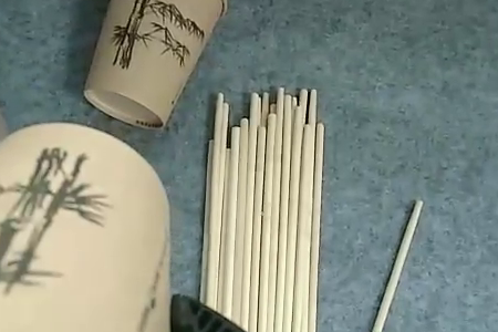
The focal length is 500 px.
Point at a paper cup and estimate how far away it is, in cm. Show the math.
Position in the image: (165, 10)
Opposite edges: (106, 16), (196, 62)
Apparent size = √((196 − 106)² + (62 − 16)²) = 101 px
Real size ≈ 6.1 cm
Distance = focal length × real size / apparent size = 500 × 6.1 / 101 = 30.2 cm
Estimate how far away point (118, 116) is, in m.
0.332
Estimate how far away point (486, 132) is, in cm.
37.7
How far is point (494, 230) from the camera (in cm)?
35.9
